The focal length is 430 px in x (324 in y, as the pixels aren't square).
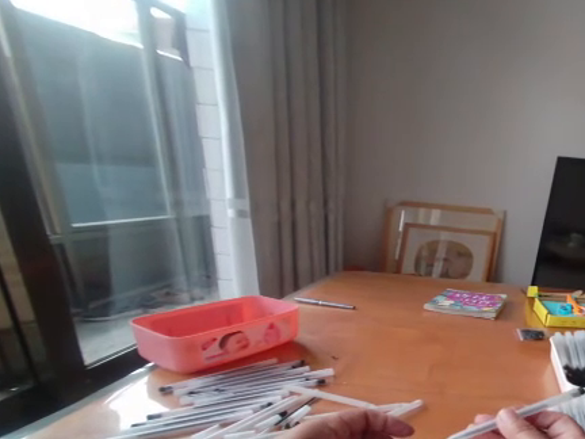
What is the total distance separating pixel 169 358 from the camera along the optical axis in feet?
2.220

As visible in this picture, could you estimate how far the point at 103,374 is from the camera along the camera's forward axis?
1.196 m

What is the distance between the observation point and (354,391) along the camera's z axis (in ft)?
1.832

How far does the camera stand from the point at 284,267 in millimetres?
1424

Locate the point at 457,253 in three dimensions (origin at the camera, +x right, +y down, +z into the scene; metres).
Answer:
(0.645, 0.159, 1.756)

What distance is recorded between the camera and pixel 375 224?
6.222 ft

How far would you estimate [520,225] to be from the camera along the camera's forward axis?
1.586 m

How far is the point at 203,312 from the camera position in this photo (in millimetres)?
803

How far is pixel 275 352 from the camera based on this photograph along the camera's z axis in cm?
72.4

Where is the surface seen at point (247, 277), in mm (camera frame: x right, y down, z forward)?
(-127, 229, 1428)

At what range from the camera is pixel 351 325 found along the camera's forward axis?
2.752ft

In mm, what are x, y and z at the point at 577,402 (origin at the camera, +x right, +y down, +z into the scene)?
(318, 285, 403)

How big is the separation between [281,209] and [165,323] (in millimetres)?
686
